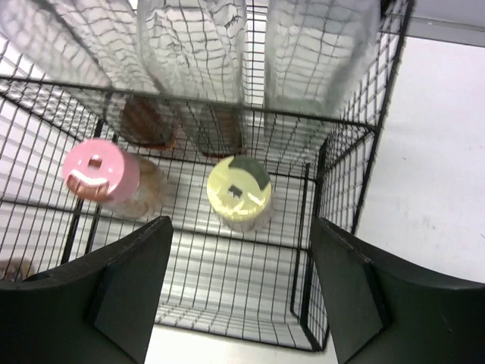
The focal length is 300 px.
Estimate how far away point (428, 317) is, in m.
0.055
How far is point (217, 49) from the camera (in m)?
0.157
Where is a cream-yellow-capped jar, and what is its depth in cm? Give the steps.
Location: (239, 191)
Opposite edges: (207, 193), (271, 193)
Size in pixels = 271 − 207 = 64 px
Real size ≈ 4.6 cm
Distance = focal length × real size ÷ size in pixels = 300 × 4.6 ÷ 64 = 21.6 cm
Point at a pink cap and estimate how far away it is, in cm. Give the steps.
Location: (100, 172)
Opposite edges: (101, 139), (101, 201)
Size in pixels = 201 − 139 = 62 px
Real size ≈ 4.5 cm
Distance = focal length × real size ÷ size in pixels = 300 × 4.5 ÷ 62 = 21.8 cm
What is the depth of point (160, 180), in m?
0.299
